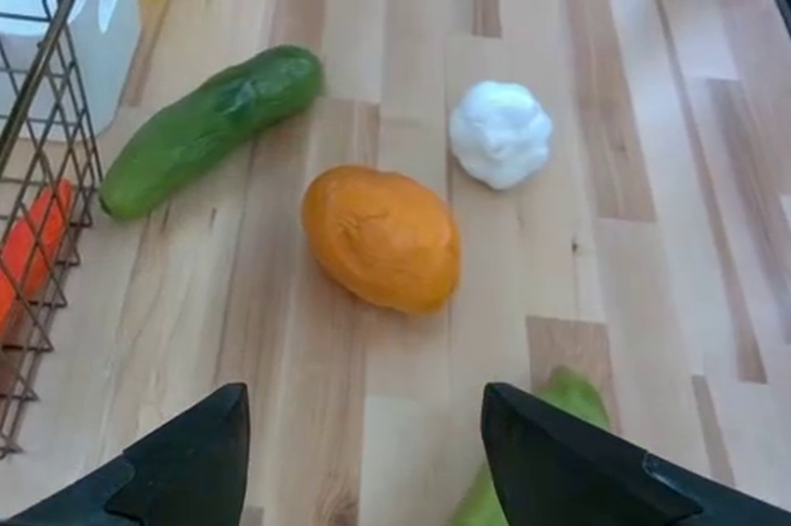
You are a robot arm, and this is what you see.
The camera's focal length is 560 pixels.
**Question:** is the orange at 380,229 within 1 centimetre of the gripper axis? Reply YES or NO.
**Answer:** NO

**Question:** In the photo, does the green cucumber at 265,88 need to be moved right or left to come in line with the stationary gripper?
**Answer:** Right

